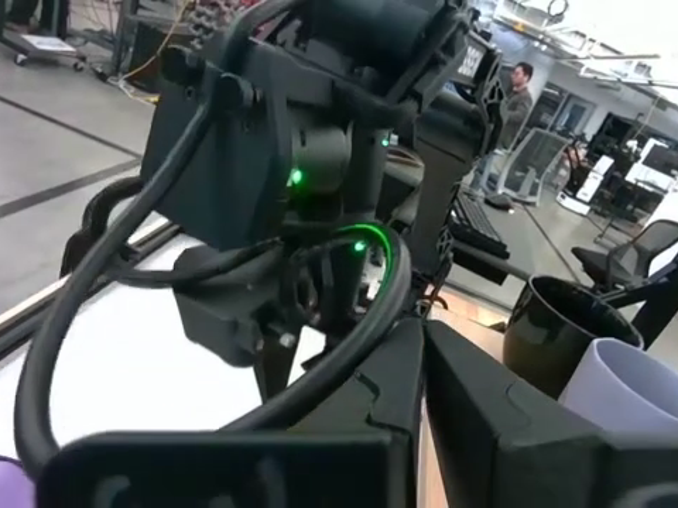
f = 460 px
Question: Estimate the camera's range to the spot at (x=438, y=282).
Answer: 68.6 centimetres

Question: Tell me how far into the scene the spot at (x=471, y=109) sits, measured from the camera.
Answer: 43.7 centimetres

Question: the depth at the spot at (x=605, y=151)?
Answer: 421.0 centimetres

